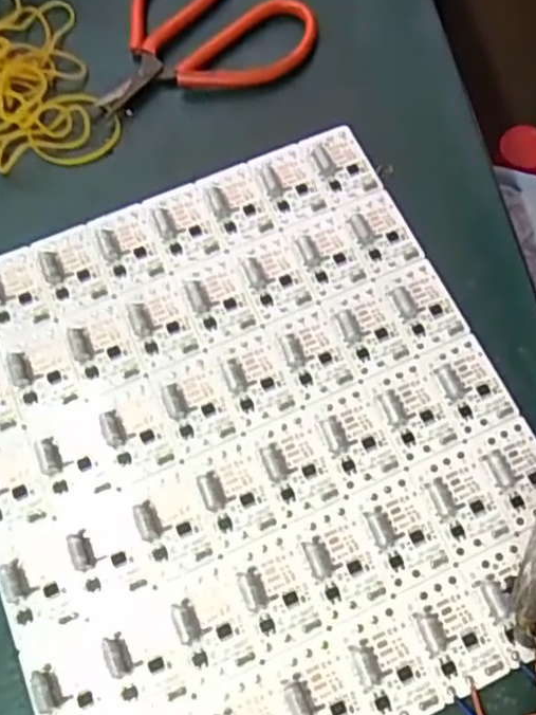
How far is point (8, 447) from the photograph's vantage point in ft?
0.93

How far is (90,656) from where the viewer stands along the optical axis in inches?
9.76

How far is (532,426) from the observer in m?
0.26

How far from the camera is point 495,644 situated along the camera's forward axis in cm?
23.2

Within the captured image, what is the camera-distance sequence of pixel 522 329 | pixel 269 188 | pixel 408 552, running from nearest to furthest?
pixel 408 552 → pixel 522 329 → pixel 269 188

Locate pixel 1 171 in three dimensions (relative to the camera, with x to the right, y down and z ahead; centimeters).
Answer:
(-11.8, -8.3, 34.1)

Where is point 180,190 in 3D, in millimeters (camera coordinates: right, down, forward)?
(-37, -74, 327)

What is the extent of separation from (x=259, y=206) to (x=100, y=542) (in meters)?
0.16

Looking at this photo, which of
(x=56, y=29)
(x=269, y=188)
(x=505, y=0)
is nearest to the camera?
(x=269, y=188)

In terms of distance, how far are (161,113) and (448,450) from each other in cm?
21.0

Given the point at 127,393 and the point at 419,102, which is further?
the point at 419,102

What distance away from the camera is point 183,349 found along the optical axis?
0.29 metres

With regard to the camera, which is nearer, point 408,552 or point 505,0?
point 408,552

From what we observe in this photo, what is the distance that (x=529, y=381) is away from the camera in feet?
0.89

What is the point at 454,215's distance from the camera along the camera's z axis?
31.0cm

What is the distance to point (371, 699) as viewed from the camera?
230 mm

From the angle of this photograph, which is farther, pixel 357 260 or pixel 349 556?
pixel 357 260

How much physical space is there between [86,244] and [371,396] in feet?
0.46

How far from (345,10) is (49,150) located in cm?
16.1

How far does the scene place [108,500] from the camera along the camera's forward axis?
27.1 centimetres

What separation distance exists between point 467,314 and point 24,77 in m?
0.23

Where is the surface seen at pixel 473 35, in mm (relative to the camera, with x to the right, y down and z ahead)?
(270, -413, 904)

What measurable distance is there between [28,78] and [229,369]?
7.12 inches
